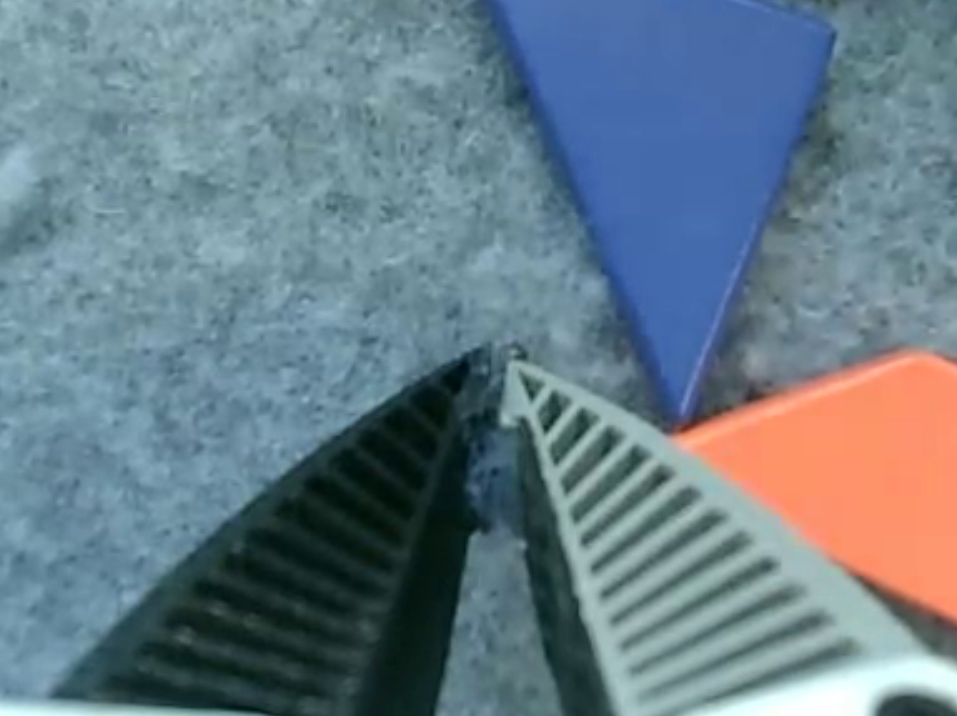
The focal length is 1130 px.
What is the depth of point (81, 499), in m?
0.139
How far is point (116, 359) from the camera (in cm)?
14.0
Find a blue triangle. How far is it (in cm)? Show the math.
Location: (675, 88)
Endpoints: (560, 165), (830, 46)
Size in pixels = √((830 − 560)² + (165 − 46)²) = 295 px
Real size ≈ 3.3 cm
Distance from the camera = focal length × real size / size in pixels = 1130 × 3.3 / 295 = 12.6 cm
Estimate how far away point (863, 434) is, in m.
0.122
